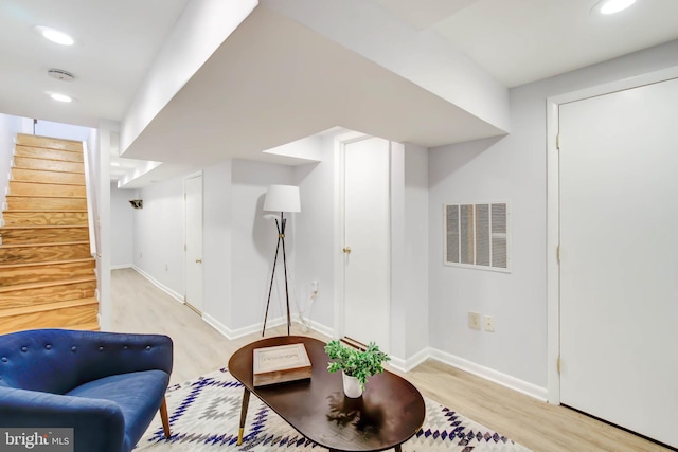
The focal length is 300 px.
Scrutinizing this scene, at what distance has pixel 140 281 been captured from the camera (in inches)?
243

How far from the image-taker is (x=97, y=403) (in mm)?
1073

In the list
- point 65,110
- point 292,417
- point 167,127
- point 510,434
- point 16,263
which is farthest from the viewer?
point 16,263

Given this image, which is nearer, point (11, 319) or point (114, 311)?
point (11, 319)

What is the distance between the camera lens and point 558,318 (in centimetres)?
204

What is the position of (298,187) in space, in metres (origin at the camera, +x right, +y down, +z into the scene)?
(-0.46, -0.43, 3.38)

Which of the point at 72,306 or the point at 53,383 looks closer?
the point at 53,383

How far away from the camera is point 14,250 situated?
320cm

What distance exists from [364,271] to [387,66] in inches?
80.5

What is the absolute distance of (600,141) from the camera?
1.86 metres

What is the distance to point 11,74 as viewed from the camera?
1955 mm

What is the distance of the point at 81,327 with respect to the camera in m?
3.01

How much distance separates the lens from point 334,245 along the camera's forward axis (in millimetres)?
3197

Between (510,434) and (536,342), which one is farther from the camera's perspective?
(536,342)

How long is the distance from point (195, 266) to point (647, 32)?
4.78m

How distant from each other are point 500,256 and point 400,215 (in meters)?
0.82

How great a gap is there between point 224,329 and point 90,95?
2.50 meters

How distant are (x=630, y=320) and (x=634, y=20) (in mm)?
1621

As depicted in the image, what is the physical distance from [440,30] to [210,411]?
8.82 feet

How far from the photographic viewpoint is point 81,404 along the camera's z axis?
3.46 feet

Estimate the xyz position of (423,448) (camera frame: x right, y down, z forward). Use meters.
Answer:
(0.47, 1.25, 1.68)

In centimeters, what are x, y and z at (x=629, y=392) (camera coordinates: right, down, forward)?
(174, 99, 179)

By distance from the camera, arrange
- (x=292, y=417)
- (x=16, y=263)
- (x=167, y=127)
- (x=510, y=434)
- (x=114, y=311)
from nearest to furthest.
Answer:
(x=292, y=417) < (x=510, y=434) < (x=167, y=127) < (x=16, y=263) < (x=114, y=311)
